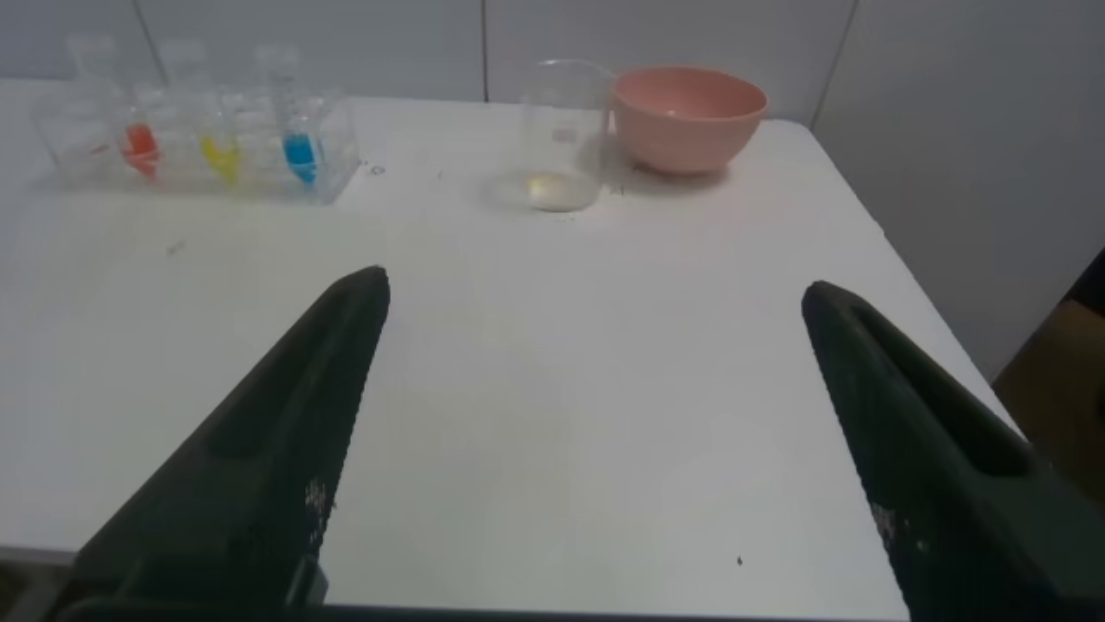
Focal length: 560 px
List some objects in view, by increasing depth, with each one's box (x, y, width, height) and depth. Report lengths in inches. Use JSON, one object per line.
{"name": "clear plastic test tube", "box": [256, 45, 67, 145], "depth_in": 17.3}
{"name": "pink bowl", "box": [611, 66, 157, 109], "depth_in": 18.8}
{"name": "clear glass beaker", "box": [31, 83, 92, 104], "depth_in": 19.9}
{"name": "clear test tube rack", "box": [31, 81, 330, 123], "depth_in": 20.0}
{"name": "clear glass beaker", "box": [521, 60, 92, 151], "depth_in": 20.2}
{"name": "clear plastic test tube", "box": [159, 40, 83, 145], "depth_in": 25.9}

